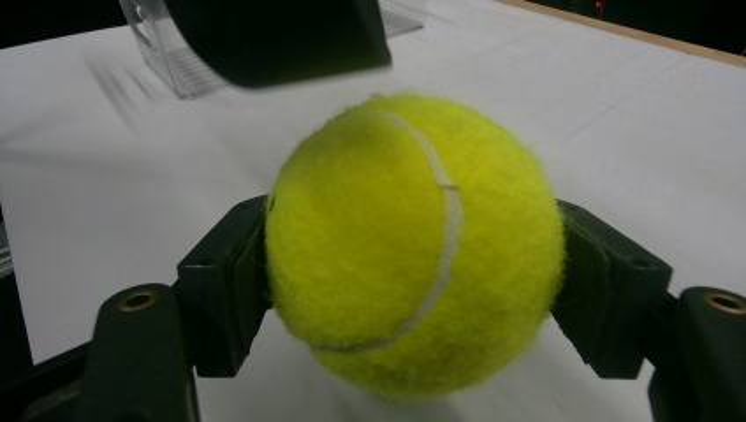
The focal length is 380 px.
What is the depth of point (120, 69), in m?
0.30
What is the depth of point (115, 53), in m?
0.32
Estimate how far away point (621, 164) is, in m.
0.22
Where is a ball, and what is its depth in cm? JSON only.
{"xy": [416, 245], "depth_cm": 5.3}
